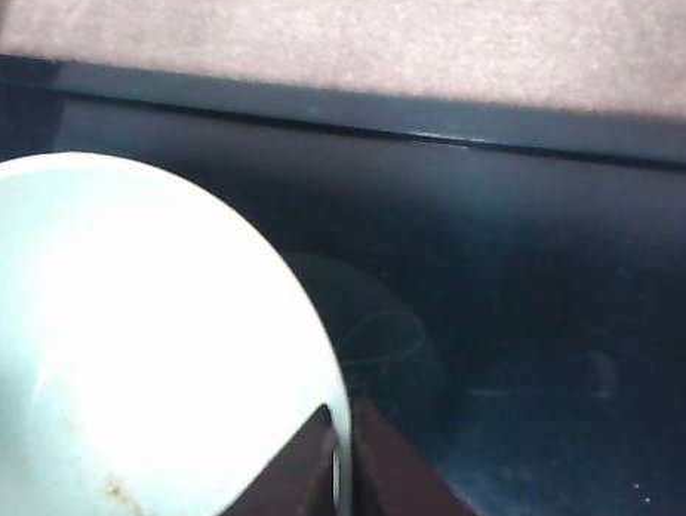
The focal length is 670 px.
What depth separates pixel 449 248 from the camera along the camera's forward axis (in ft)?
0.568

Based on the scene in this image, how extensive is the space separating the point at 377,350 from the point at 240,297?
1.53 inches

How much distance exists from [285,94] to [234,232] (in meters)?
0.075

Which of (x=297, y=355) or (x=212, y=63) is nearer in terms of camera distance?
(x=297, y=355)

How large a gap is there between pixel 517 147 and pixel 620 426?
7.2 centimetres

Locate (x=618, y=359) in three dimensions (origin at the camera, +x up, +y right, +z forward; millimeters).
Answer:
(-24, 65, 159)

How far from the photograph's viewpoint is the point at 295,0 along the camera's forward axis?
19.9 cm

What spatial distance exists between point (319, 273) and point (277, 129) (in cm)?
4.4

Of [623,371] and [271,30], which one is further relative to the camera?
[271,30]

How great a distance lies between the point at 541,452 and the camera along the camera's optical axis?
0.160 metres

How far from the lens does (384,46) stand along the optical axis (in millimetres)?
190

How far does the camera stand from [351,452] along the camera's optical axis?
109 mm

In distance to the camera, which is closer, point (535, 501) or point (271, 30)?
point (535, 501)

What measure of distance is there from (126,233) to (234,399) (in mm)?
50

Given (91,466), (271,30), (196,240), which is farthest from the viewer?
(271,30)

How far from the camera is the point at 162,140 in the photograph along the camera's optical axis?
200 millimetres

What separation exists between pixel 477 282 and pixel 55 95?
14.3cm

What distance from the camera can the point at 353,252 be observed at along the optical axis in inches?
7.08

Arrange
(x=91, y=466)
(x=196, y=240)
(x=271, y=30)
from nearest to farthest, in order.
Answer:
1. (x=196, y=240)
2. (x=91, y=466)
3. (x=271, y=30)

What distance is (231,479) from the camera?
0.168 meters

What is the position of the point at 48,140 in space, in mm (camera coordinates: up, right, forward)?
(37, -93, 211)

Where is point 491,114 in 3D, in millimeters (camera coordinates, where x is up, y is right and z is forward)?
(37, 38, 172)

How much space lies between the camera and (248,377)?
0.168m
